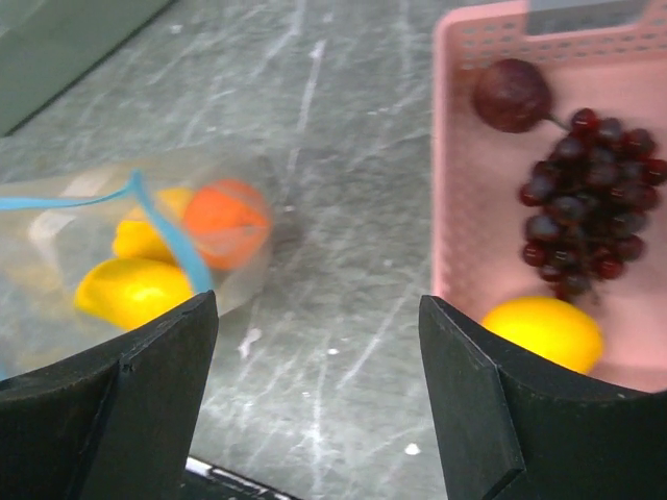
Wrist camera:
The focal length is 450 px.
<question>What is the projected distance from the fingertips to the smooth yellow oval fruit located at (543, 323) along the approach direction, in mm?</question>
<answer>81 mm</answer>
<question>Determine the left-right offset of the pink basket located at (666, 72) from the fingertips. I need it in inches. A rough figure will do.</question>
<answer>11 in to the right</answer>
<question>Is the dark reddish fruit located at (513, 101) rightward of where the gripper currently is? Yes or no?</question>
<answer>yes</answer>
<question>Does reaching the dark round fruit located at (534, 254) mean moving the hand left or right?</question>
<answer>right</answer>
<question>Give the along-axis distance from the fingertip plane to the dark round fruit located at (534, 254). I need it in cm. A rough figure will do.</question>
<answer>14 cm</answer>
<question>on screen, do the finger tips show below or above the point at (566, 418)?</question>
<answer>above</answer>
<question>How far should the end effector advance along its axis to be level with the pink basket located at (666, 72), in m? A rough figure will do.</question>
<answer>0.27 m</answer>
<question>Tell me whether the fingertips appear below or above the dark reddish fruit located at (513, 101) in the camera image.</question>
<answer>below</answer>
